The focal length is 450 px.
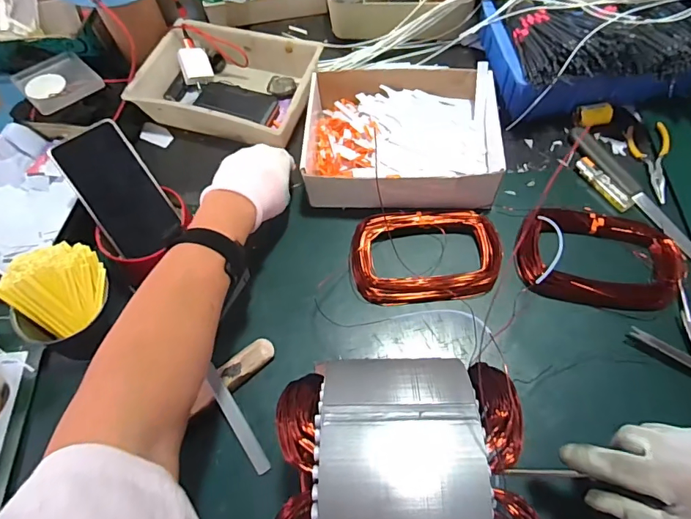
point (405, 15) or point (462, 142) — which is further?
point (405, 15)

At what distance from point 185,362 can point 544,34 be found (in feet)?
1.878

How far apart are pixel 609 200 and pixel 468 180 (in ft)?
0.669

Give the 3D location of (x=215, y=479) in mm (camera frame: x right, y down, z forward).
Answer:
(-129, 217, 466)

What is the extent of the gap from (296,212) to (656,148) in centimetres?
50.0

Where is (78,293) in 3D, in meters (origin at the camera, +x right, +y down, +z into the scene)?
(-0.286, 0.035, 0.496)

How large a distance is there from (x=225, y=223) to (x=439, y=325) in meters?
0.263

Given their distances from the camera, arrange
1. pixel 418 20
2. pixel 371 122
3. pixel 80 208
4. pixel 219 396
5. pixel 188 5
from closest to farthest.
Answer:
pixel 219 396, pixel 80 208, pixel 371 122, pixel 418 20, pixel 188 5

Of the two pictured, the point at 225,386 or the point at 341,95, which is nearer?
the point at 225,386

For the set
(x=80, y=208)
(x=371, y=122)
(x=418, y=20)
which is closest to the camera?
(x=80, y=208)

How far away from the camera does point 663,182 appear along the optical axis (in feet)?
1.856

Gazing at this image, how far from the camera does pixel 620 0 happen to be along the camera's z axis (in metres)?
0.555

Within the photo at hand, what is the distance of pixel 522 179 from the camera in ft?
1.960

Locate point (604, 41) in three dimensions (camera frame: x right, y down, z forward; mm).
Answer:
(313, -264, 516)

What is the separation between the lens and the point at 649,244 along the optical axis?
1.740 ft

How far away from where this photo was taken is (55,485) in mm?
256

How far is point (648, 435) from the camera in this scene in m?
0.342

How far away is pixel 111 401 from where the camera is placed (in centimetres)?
30.5

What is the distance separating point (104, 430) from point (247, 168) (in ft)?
0.971

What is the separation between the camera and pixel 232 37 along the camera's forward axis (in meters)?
0.667

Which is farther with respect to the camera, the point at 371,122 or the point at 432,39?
the point at 432,39

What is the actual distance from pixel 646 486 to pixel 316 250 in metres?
0.392

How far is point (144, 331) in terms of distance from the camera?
33.8 cm
